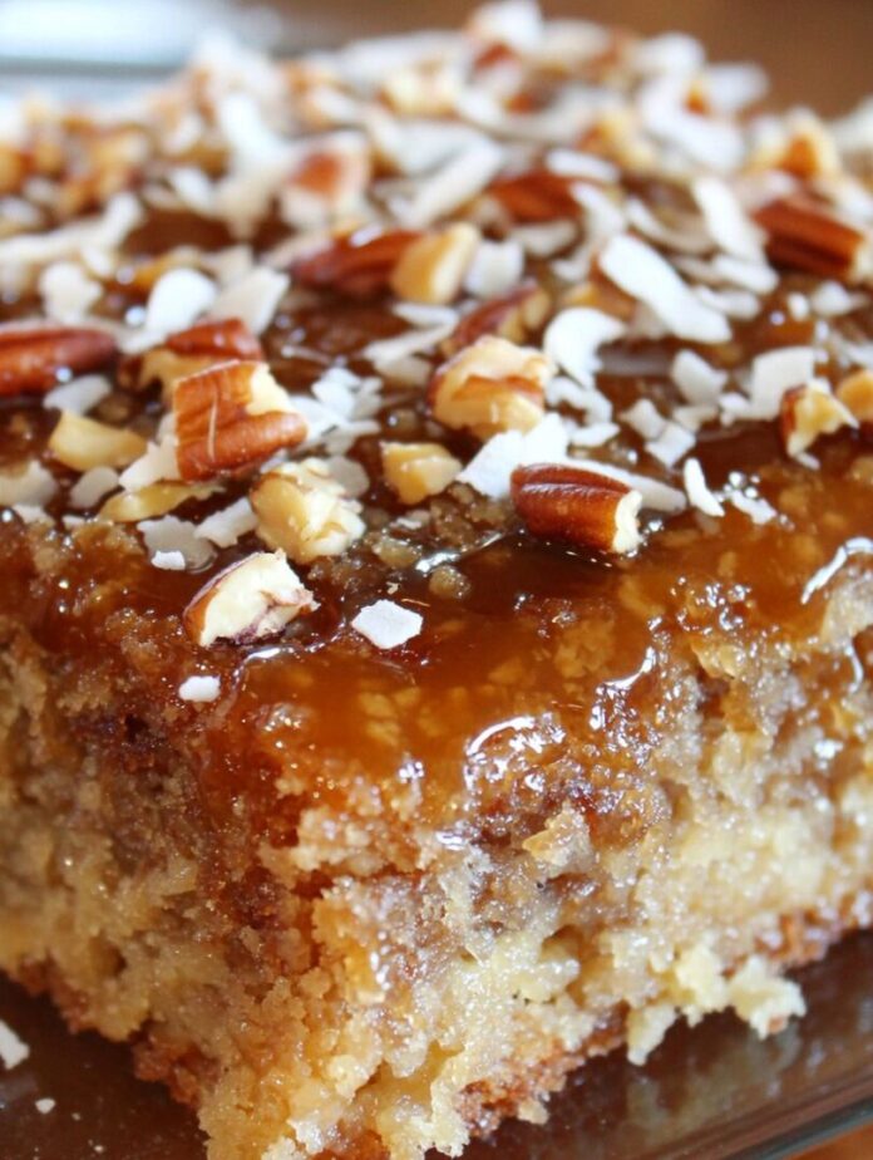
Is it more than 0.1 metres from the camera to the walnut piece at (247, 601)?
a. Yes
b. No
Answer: a
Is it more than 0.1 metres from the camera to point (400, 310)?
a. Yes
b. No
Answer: a
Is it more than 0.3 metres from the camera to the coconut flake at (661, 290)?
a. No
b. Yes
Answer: a
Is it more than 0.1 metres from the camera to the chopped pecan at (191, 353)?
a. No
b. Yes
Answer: b
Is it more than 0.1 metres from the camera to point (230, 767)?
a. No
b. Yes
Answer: b
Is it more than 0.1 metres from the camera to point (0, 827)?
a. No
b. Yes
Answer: b
